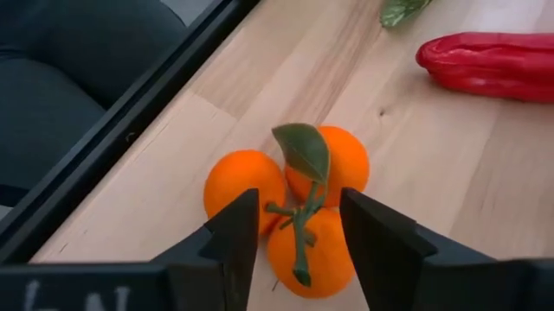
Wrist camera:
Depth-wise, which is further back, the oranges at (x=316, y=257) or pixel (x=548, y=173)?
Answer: pixel (x=548, y=173)
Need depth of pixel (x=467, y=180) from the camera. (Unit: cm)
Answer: about 16.8 centimetres
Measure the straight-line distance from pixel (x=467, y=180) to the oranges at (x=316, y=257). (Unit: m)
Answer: about 0.115 metres
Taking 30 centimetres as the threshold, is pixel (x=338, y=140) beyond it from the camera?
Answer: no
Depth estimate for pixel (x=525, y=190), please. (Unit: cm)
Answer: about 16.5 centimetres
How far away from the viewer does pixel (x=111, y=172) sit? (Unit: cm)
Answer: about 17.4 centimetres
